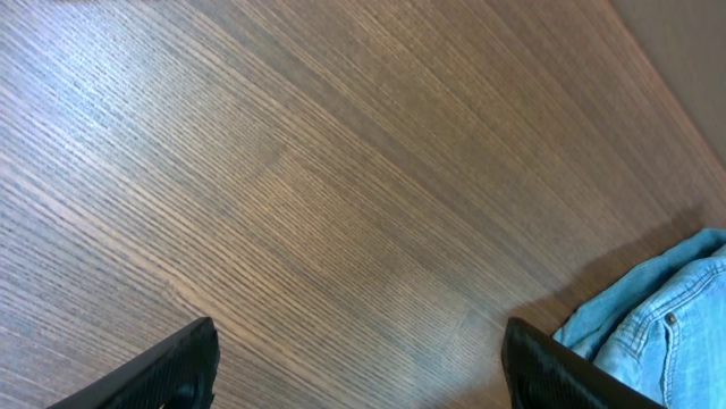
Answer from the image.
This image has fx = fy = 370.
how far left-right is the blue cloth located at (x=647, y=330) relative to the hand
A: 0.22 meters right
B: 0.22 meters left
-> A: 0.22 meters right
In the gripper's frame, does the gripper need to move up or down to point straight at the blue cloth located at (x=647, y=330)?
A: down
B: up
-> A: down
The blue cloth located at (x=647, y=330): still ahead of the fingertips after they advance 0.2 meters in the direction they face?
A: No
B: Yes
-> A: No
